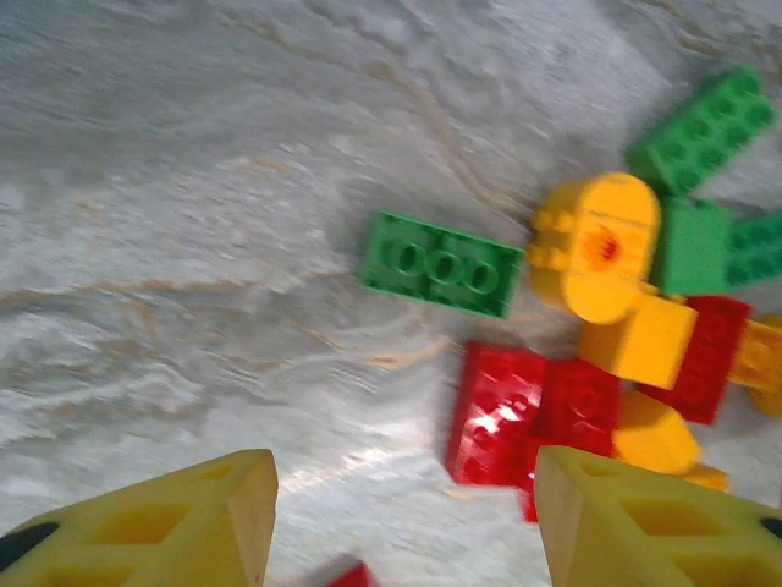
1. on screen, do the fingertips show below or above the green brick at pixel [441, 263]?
below
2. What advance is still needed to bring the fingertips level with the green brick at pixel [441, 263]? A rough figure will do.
0.12 metres
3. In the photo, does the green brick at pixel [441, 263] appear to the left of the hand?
nope
